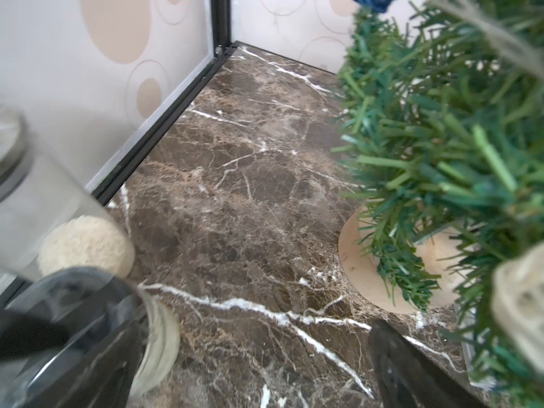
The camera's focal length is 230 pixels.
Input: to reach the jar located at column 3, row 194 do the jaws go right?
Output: no
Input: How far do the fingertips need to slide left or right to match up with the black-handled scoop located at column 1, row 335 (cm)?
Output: 8.0 cm to the left
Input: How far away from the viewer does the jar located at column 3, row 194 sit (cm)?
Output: around 10.2 cm
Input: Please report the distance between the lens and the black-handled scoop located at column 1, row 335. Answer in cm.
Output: around 7.2 cm
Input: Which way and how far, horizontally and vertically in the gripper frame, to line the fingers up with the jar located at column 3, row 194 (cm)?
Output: 11.2 cm to the left, 4.6 cm up
